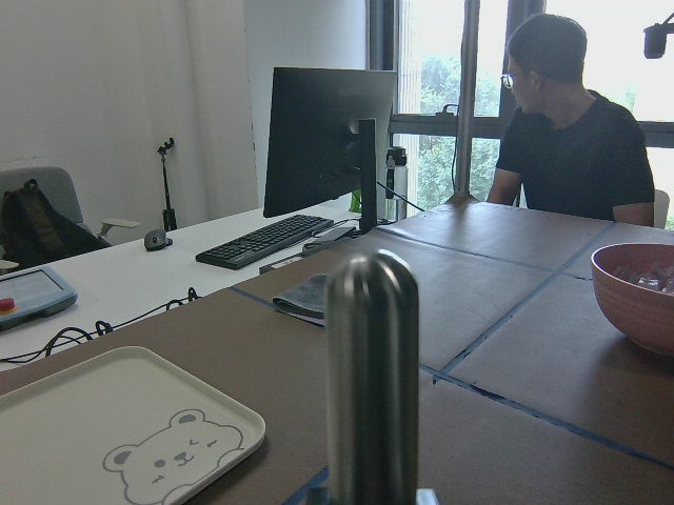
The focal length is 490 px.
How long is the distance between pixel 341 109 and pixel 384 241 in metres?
0.37

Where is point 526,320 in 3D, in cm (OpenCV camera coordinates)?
(26.1, 9.0, 67.8)

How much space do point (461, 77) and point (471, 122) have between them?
0.12 metres

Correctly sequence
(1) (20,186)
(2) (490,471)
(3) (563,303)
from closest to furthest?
(2) (490,471) → (3) (563,303) → (1) (20,186)

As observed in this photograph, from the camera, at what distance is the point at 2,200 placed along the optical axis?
1.81m

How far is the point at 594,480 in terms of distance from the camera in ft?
1.33

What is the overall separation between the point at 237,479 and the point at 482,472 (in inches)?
8.22

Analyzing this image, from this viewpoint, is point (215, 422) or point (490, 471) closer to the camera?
point (490, 471)

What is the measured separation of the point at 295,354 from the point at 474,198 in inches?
35.10

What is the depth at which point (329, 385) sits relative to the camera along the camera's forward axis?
10.4 cm

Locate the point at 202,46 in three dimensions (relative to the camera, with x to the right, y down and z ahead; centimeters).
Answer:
(-68.0, -105.3, 246.9)

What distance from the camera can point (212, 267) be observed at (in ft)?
3.92

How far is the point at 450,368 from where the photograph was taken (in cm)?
57.1

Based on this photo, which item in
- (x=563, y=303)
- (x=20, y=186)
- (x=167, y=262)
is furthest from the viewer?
(x=20, y=186)

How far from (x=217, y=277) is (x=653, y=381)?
869mm

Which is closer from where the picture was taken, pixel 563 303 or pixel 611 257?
pixel 611 257

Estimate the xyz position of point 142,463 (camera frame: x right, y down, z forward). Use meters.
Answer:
(-0.174, 0.186, 0.436)

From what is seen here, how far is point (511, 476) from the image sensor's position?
1.352ft

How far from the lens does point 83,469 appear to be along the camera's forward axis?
0.43 m

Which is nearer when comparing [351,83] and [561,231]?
[561,231]

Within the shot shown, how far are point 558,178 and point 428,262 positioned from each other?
63.5 centimetres

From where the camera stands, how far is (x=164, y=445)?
457mm

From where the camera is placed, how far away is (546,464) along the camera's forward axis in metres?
0.42
